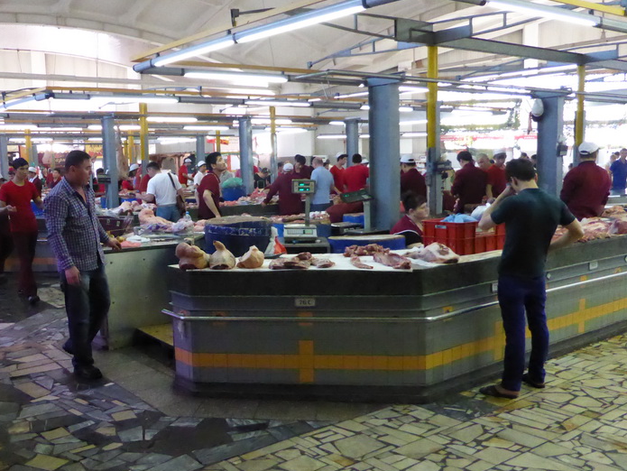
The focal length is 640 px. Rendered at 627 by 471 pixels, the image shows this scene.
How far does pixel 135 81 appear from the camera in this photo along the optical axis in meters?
21.8

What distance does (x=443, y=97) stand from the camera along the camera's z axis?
12473 millimetres

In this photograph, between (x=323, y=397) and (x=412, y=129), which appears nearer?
(x=323, y=397)

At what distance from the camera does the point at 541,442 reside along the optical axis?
170 inches

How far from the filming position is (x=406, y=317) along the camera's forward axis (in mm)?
4926

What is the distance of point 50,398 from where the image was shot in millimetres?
5133

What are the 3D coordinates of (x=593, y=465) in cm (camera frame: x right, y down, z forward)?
(171, 141, 401)

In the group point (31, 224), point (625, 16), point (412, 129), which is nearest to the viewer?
point (625, 16)

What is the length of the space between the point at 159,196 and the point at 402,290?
21.1ft

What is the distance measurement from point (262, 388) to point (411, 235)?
243 cm

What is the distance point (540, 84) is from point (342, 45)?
6.71 meters

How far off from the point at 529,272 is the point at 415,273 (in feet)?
2.90

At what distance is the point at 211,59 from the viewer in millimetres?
23710

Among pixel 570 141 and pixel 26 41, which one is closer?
pixel 570 141

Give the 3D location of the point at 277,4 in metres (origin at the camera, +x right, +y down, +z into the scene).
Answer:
(-1.08, -6.79, 18.90)

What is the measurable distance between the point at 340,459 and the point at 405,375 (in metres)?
1.14

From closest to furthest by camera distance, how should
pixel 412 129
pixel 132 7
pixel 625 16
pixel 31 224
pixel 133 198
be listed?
pixel 625 16 < pixel 31 224 < pixel 133 198 < pixel 132 7 < pixel 412 129

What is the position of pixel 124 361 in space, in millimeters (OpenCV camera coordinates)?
(-1852, 1236, 6124)

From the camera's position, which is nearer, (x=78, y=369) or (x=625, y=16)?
(x=78, y=369)

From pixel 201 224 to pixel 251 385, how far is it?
376 centimetres

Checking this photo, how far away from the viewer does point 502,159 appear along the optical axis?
1205 centimetres

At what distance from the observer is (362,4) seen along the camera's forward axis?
16.3 feet

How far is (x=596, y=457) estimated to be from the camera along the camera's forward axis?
13.5 ft
